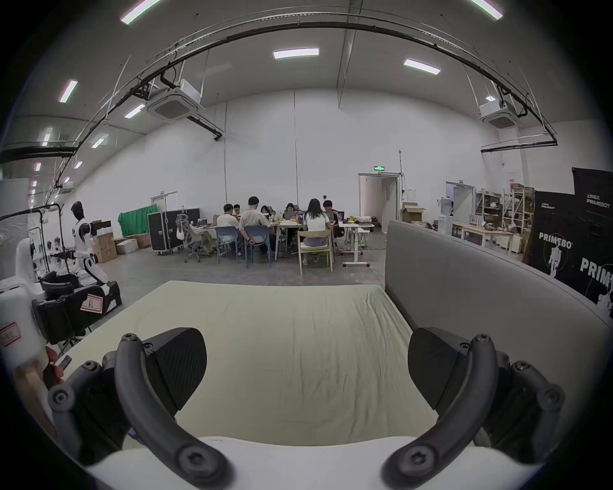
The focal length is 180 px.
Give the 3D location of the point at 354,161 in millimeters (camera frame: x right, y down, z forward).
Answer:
(1601, -2771, 5463)

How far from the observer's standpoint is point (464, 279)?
44.7cm

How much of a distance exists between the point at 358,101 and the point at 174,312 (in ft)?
23.95

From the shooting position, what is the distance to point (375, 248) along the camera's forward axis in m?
4.46

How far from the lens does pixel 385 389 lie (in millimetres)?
484

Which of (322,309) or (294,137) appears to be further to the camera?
(294,137)

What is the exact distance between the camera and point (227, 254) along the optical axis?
4353 millimetres

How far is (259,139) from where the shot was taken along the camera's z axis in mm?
5417

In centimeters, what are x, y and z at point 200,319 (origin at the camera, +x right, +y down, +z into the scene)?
(-65.3, 45.7, 93.6)

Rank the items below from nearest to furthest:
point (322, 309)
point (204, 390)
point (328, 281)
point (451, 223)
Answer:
point (204, 390) → point (322, 309) → point (328, 281) → point (451, 223)

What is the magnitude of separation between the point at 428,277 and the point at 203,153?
7.47m

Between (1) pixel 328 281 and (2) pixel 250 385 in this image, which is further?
(1) pixel 328 281

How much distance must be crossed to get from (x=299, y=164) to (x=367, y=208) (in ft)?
9.60

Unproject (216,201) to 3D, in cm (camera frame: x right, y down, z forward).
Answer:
(-323.4, -159.6, 596.0)

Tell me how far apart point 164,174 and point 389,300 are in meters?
8.70

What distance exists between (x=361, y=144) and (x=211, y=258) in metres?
5.73

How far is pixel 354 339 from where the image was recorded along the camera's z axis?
78.9cm

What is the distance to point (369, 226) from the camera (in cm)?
304.5

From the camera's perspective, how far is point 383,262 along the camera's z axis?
3.39 meters

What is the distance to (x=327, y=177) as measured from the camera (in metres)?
5.64

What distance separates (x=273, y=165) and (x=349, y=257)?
399.8 centimetres

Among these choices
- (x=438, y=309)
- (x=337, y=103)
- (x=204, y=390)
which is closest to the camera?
(x=204, y=390)

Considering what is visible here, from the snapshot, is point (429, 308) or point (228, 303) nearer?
point (429, 308)
